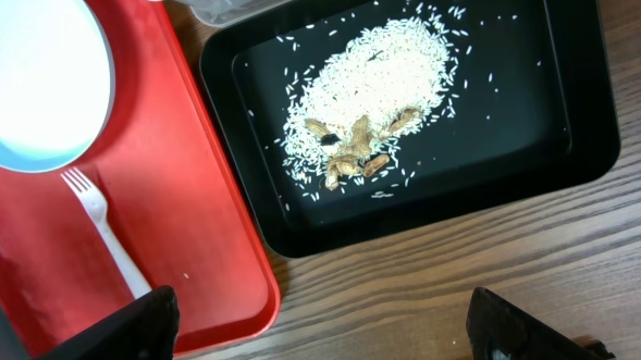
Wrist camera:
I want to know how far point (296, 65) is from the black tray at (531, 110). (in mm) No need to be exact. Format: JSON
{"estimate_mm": 191}
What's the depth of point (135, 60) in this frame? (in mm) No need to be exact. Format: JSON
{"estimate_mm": 306}
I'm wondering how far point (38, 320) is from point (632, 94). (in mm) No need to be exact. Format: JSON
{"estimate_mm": 606}
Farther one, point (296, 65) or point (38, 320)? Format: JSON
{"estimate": "point (38, 320)"}
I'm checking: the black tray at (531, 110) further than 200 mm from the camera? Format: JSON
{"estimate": true}
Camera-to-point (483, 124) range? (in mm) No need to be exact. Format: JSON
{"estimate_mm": 283}
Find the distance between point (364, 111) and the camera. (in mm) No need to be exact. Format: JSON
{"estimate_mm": 288}
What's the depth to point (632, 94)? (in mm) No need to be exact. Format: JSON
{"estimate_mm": 266}
